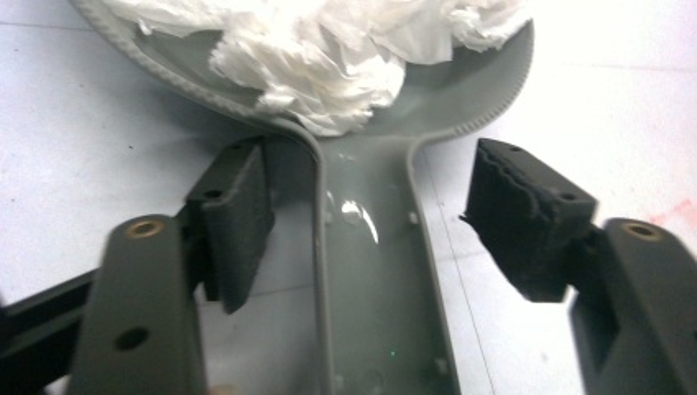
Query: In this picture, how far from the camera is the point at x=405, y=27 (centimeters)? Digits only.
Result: 10.9
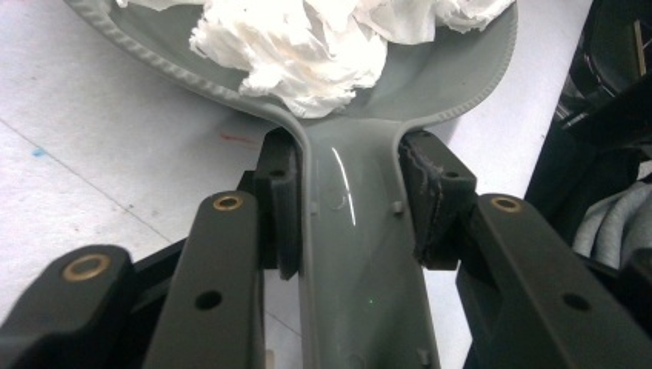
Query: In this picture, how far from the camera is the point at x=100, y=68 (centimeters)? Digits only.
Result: 10.8
